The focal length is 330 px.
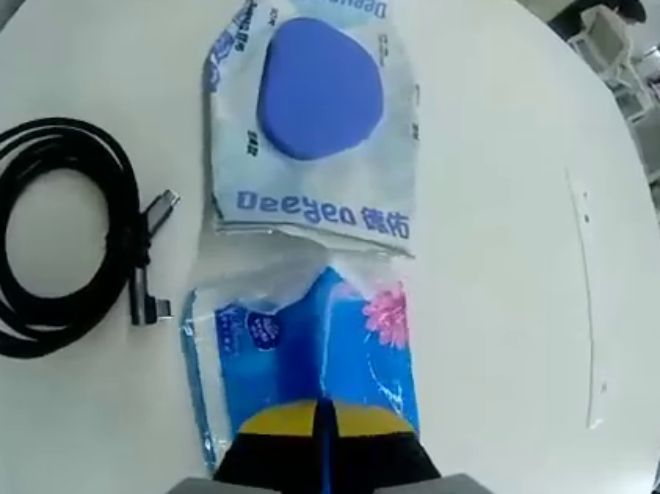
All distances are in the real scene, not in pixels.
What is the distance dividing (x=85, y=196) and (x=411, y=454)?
17.1 cm

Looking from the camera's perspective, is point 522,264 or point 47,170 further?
point 522,264

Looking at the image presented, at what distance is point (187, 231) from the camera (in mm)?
146

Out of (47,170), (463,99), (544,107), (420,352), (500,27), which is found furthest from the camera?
(500,27)

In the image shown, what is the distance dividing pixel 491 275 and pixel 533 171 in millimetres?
138

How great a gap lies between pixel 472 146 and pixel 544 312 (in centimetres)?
14.8

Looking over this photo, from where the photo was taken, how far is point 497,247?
0.22m

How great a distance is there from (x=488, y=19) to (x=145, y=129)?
465mm

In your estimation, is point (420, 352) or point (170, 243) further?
point (420, 352)

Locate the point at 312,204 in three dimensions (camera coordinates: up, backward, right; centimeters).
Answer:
(2.0, -15.3, -0.8)

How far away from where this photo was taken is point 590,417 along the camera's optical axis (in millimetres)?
233

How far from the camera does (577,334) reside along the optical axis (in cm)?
24.4

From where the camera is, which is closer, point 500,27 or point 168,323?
point 168,323

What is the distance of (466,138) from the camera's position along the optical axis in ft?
0.78

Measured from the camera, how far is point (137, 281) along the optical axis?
11.9 centimetres

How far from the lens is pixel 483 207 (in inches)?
8.87

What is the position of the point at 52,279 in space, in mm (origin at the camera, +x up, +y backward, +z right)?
(-14, -114, -129)

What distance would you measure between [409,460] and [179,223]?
135 mm

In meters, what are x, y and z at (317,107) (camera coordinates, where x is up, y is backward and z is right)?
(0.079, -0.175, -0.007)

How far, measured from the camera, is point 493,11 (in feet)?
1.23

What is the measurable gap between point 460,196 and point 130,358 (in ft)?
0.72

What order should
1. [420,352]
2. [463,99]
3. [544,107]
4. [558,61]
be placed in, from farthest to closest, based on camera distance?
[558,61] > [544,107] > [463,99] > [420,352]

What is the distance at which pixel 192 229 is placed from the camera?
147 millimetres
